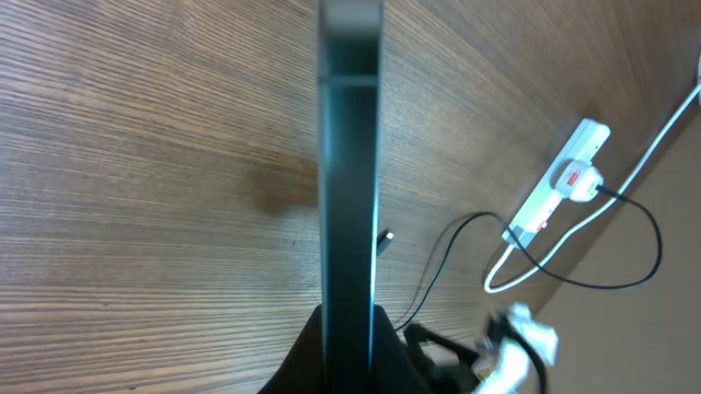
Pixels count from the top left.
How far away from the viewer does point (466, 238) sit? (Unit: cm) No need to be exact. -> 49 cm
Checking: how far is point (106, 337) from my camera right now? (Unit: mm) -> 279 mm
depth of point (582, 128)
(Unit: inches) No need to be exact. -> 19 in
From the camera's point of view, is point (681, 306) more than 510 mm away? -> yes
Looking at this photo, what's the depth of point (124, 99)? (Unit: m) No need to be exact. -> 0.20 m
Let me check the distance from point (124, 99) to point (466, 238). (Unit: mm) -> 420 mm
